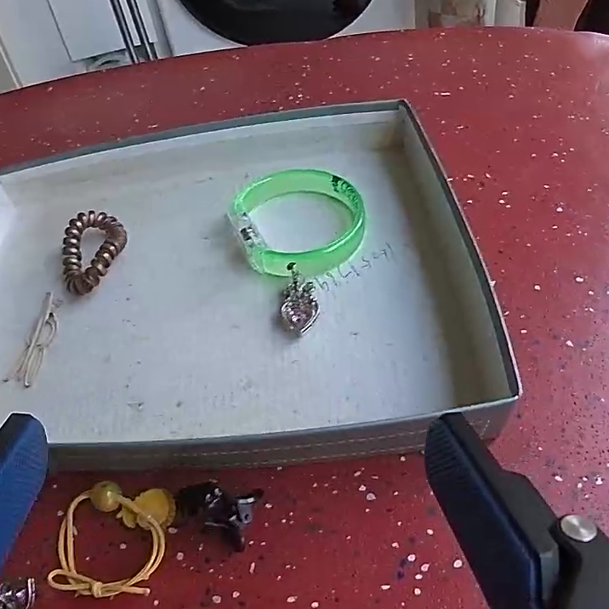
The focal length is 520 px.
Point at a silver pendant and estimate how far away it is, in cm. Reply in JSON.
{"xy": [297, 303], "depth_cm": 25.0}
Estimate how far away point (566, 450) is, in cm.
18.0
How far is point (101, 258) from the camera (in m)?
0.28
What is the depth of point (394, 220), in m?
0.28
